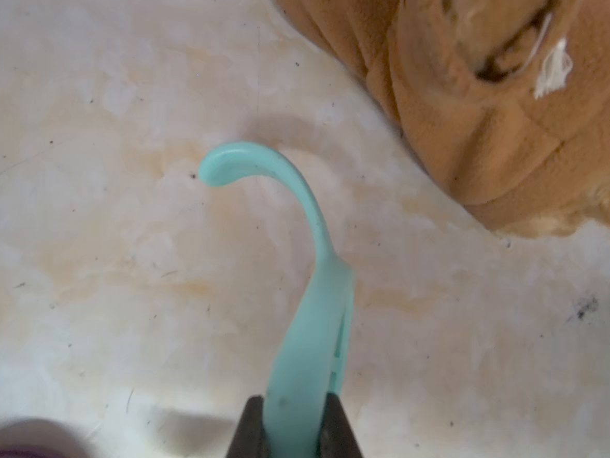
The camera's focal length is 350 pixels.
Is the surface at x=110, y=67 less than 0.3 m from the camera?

yep

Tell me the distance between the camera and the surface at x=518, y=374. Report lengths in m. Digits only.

0.204

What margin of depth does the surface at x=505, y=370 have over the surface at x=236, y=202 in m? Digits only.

0.031

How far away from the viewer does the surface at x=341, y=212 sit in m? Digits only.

0.186

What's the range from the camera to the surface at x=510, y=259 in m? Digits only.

0.214

